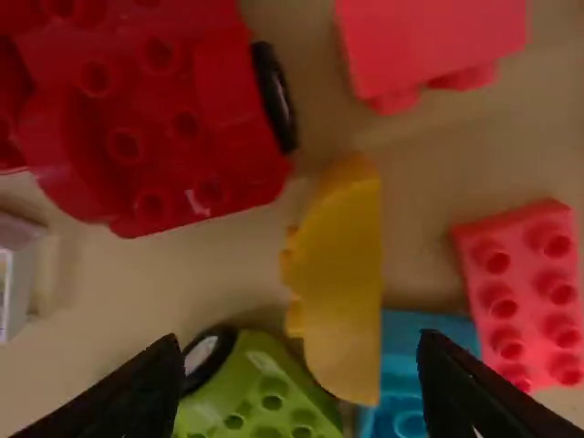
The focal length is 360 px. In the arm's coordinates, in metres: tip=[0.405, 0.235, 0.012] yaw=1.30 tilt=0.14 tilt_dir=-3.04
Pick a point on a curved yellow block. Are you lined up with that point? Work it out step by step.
Curved yellow block: pixel (342, 283)
Where the gripper would land: (301, 349)
Gap right in the picture ≈ 0.010 m
Gap up in the picture ≈ 0.020 m
Picture right, in the arm's axes = (cos(yaw), sin(yaw)) = (cos(1.30), sin(1.30)) = (0.267, 0.964)
Picture up, in the arm's axes = (-sin(yaw), cos(yaw)) = (-0.964, 0.267)
Move = gap right * picture right + gap up * picture up = 0.010 * (0.267, 0.964) + 0.020 * (-0.964, 0.267) = (-0.017, 0.015) m
Target = tip + move = (0.405, 0.235) + (-0.017, 0.015) = (0.388, 0.250) m
Distance to move = sqrt((-0.017)^2 + 0.015^2) = 0.023 m
Lined up (within 0.02 m)? 0.023 >= 0.02, so no
